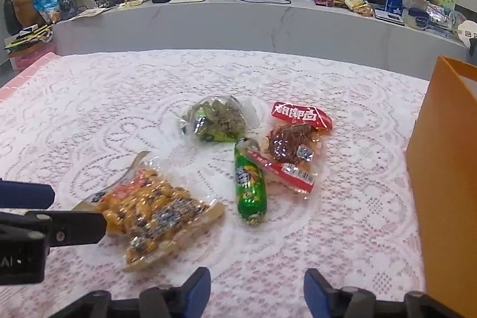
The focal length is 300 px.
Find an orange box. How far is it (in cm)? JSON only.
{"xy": [476, 150], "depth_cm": 14.3}
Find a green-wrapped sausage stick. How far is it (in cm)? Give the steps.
Position in the image: (250, 183)
Edge pixels: (235, 182), (264, 181)
Size in pixels = √((264 − 235)² + (182 − 181)²) = 29 px
True size ≈ 2.1 cm
Distance = focal length × true size / size in pixels = 300 × 2.1 / 29 = 21.7 cm
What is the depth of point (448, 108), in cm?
18.7
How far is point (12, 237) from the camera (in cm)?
8.1
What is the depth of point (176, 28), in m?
1.347
